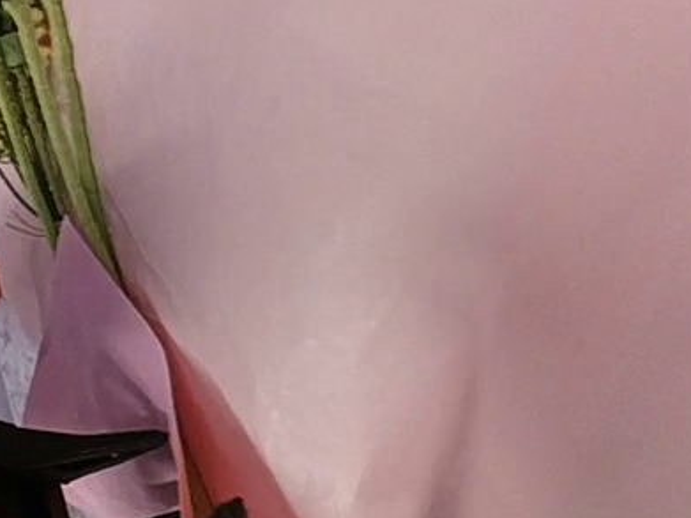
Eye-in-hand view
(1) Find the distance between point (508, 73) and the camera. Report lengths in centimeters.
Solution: 10.8 centimetres.
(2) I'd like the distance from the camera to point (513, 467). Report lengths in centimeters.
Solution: 12.6 centimetres.
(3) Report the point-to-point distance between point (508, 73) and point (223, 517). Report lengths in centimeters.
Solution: 9.1 centimetres.
